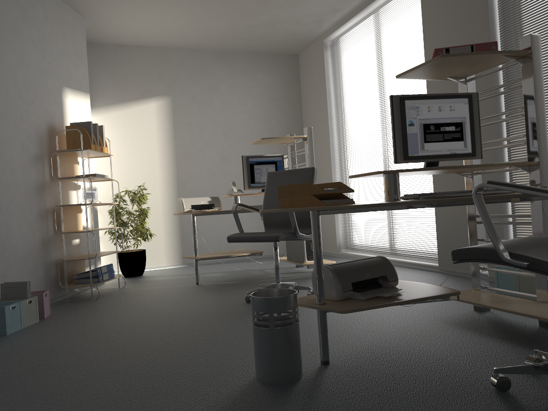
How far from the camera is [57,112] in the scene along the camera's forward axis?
4.64 meters

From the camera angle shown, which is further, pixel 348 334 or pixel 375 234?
pixel 375 234

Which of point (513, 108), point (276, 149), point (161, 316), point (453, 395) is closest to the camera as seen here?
point (453, 395)

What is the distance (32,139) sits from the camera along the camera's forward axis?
420cm

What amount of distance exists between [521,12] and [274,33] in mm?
3318

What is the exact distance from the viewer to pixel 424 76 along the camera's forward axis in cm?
284

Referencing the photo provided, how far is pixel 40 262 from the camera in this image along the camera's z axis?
4208 millimetres

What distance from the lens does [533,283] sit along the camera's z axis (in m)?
3.17

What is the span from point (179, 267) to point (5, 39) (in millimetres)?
3399

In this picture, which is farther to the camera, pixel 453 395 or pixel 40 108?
pixel 40 108

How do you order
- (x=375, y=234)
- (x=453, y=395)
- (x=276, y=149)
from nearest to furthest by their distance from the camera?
(x=453, y=395) → (x=375, y=234) → (x=276, y=149)

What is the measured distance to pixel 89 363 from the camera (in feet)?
8.04

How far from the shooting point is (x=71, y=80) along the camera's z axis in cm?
496

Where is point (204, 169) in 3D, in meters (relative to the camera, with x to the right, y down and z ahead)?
(-0.97, -0.50, 6.60)

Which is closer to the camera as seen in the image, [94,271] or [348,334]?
[348,334]

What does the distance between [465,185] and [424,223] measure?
6.07ft

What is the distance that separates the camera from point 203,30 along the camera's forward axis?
19.5ft

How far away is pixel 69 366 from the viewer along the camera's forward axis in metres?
2.43

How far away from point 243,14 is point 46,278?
11.7 ft

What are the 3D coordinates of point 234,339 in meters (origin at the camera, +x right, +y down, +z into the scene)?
(-0.23, 0.77, 2.73)

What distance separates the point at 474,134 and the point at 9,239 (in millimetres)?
3506

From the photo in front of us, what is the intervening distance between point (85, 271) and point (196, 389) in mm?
3259

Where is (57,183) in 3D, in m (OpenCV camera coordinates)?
(-2.08, -0.21, 4.56)
